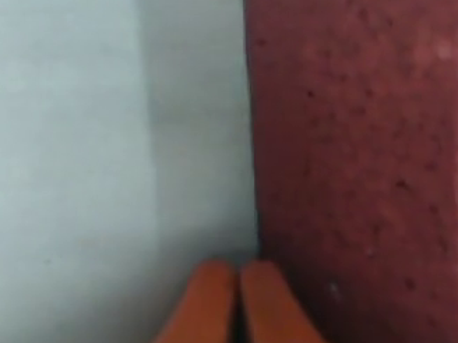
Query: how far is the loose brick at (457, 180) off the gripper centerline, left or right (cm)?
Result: right: 2.5
